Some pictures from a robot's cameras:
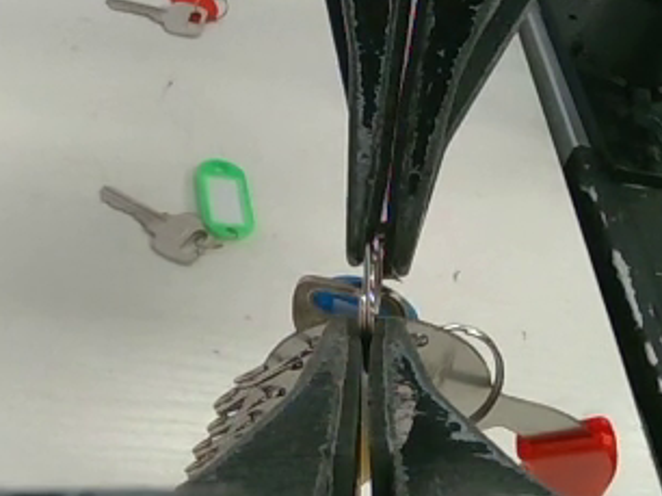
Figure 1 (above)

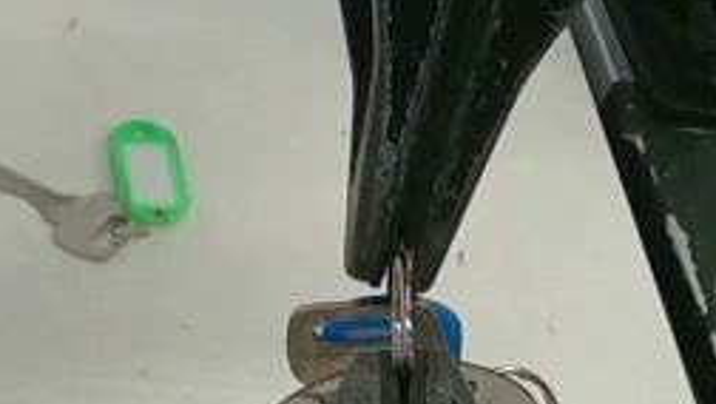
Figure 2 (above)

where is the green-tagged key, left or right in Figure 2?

left

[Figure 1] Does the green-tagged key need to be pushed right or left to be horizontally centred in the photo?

right

